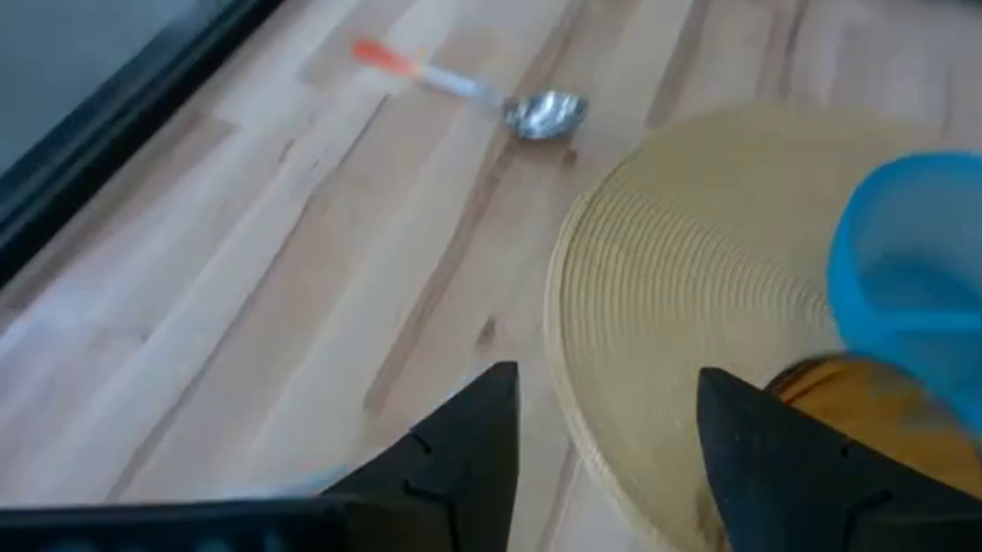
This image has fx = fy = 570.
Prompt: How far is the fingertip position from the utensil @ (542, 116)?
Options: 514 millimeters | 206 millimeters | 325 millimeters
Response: 325 millimeters

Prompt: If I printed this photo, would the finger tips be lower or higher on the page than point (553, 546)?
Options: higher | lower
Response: higher

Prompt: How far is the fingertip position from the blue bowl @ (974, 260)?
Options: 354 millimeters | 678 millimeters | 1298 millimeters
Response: 354 millimeters

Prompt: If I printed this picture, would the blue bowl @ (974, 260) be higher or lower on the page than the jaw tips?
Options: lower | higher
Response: higher

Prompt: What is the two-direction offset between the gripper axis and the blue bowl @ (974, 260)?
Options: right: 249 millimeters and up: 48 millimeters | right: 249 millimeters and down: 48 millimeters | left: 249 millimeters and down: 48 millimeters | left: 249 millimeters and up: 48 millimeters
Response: right: 249 millimeters and down: 48 millimeters

